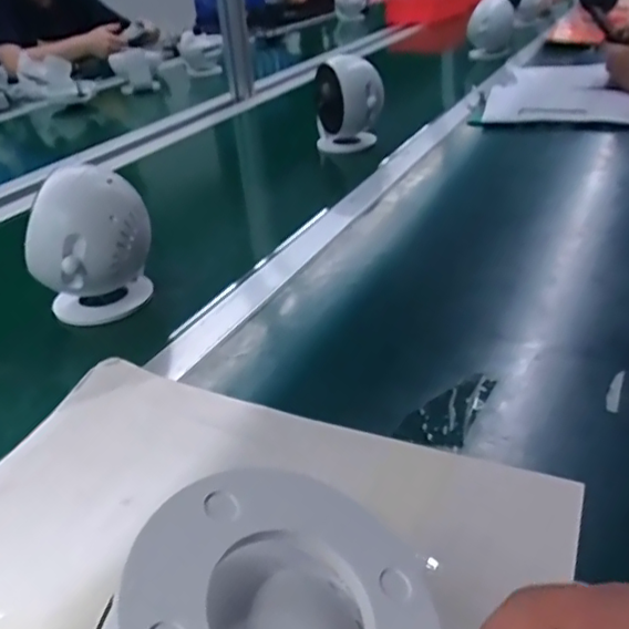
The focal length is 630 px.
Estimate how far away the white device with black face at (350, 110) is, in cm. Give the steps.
Edges: (350, 54), (350, 153)
True size ≈ 14.7 cm
Size in the image = 153 − 54 = 99 px
Depth = focal length × true size / size in the image = 630 × 14.7 / 99 = 93.5 cm
